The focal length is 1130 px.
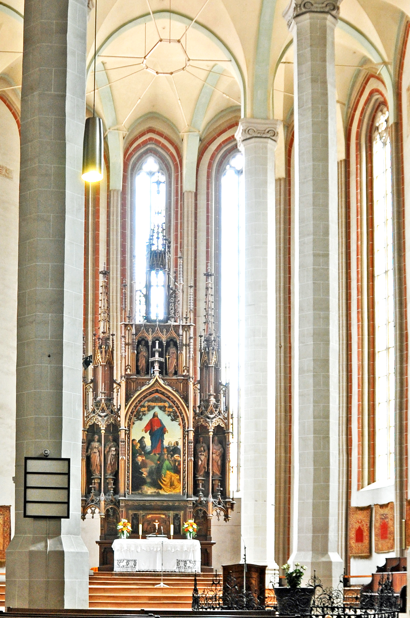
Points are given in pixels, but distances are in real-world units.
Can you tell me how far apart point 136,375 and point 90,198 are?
5.39 metres

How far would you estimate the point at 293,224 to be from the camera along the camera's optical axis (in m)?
28.1

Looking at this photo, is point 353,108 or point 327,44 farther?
point 353,108

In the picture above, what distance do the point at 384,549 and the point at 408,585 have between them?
446 inches

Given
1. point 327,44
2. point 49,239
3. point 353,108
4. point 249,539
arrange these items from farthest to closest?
point 353,108
point 249,539
point 327,44
point 49,239

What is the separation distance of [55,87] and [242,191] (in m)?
14.1

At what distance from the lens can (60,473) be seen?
1285cm

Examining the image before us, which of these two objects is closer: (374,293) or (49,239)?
(49,239)

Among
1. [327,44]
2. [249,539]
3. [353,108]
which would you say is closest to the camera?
[327,44]

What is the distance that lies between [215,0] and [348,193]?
5.67m

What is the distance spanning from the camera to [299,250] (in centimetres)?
1884

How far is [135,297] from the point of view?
30.6m

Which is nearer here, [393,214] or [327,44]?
[327,44]

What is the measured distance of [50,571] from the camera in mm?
12576

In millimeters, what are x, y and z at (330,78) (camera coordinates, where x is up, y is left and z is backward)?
(3868, -2105, -19083)

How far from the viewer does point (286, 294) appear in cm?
2885

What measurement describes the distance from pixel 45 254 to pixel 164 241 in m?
16.9

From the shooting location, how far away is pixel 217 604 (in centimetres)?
1700

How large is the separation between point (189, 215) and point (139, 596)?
12.9 m

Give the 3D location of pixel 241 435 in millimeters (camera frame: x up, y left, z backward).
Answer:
(-2711, -790, -24527)

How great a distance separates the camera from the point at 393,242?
23.6 meters

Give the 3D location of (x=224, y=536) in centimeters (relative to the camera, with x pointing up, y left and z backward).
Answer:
(-577, -48, -2894)

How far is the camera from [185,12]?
2623 centimetres
